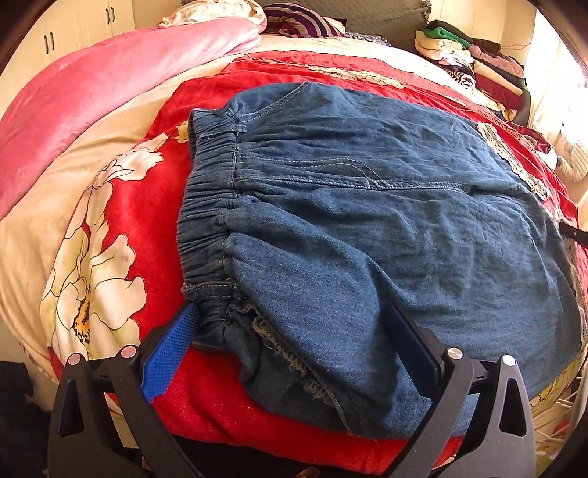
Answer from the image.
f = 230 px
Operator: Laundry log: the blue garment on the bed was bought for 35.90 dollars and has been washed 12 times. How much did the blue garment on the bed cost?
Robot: The blue garment cost 35.90 dollars.
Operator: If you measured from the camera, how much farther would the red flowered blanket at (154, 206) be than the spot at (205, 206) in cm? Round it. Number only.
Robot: 2
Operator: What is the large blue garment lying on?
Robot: The blue garment is lying on a red blanket with a flower pattern.
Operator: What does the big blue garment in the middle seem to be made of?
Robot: Denim or a denim-like fabric
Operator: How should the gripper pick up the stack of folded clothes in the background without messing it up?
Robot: Support the stack from underneath and lift it slowly, keeping it level so the folded pieces don't slide off.
